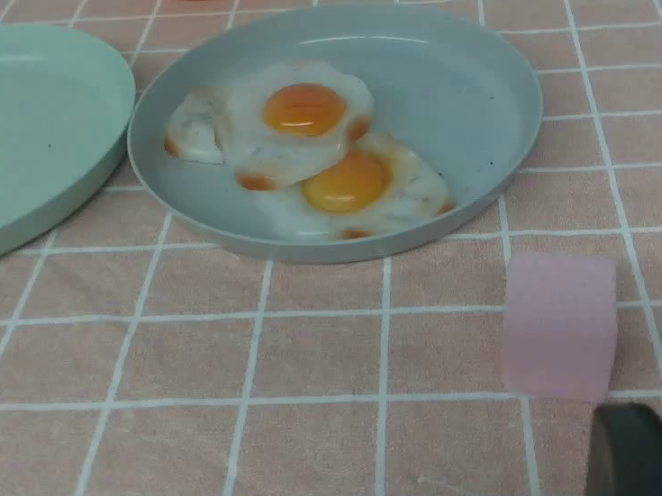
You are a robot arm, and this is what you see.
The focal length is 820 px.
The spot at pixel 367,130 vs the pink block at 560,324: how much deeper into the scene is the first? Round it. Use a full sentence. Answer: The spot at pixel 367,130 is more remote from the camera than the pink block at 560,324 by 12 cm.
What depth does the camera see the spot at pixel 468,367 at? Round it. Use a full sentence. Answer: The spot at pixel 468,367 is at a depth of 28 cm.
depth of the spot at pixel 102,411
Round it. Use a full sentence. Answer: The picture puts the spot at pixel 102,411 at a depth of 29 cm.
